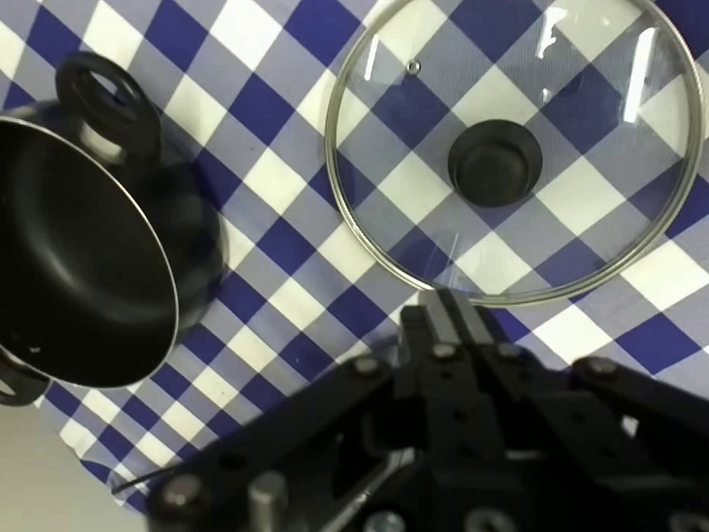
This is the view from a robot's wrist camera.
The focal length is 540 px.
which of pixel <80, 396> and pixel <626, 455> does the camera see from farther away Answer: pixel <80, 396>
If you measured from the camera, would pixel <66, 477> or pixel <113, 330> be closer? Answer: pixel <113, 330>
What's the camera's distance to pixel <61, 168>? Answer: 507 millimeters
